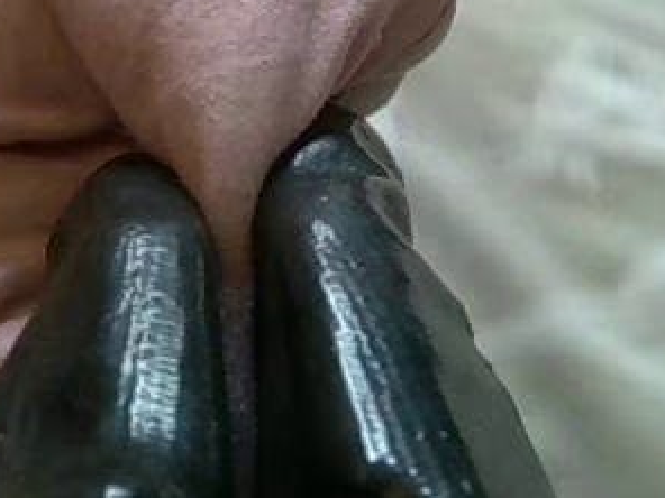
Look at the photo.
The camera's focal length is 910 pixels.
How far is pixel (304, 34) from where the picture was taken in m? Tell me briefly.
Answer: Roughly 0.081 metres.
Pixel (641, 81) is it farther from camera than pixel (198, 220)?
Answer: Yes
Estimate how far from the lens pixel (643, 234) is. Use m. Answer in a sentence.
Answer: It's 0.226 metres away.
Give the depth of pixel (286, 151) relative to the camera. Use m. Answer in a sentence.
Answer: The depth is 0.078 metres.
